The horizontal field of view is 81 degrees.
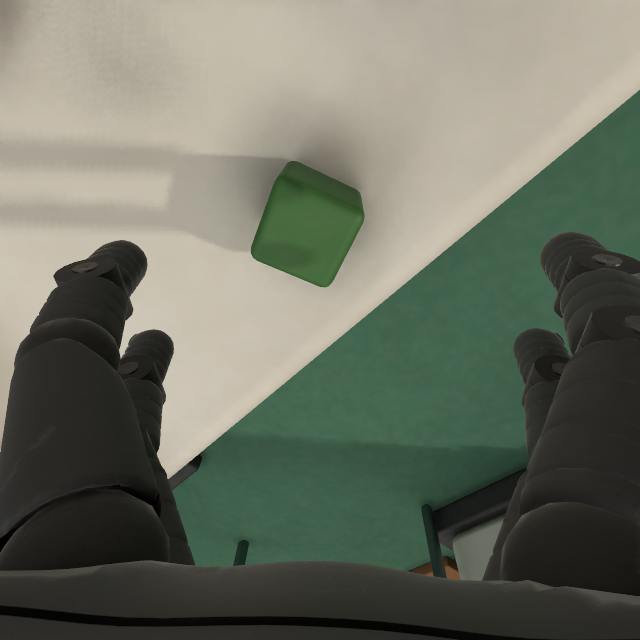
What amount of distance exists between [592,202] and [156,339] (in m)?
1.248

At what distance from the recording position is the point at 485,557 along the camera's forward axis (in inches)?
60.61

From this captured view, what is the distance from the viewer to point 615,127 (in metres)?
0.930

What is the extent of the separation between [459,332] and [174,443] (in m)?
1.104

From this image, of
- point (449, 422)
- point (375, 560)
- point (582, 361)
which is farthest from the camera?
point (375, 560)

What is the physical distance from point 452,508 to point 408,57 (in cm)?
196.4

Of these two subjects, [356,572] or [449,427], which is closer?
[356,572]

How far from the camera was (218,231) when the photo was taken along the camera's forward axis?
0.815ft

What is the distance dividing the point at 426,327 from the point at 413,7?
115.0 cm

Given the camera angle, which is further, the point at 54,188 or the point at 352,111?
the point at 54,188

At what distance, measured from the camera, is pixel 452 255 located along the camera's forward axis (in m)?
1.130

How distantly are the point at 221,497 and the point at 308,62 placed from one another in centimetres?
202.8

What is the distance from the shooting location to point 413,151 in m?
0.217

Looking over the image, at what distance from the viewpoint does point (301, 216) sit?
19.0cm

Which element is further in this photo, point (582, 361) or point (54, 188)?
point (54, 188)

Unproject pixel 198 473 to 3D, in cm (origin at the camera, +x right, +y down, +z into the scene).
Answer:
(-57.9, 73.2, 177.7)

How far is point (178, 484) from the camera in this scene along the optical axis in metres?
1.701

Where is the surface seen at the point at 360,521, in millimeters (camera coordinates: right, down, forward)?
(209, 1042, 1927)

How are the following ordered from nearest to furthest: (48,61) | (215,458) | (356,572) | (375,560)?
(356,572), (48,61), (215,458), (375,560)

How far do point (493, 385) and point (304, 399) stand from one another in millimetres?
720

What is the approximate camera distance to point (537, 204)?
1.038 m

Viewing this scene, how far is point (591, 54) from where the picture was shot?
0.189 meters

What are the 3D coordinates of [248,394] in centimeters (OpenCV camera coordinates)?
(-6.3, 6.6, 32.9)
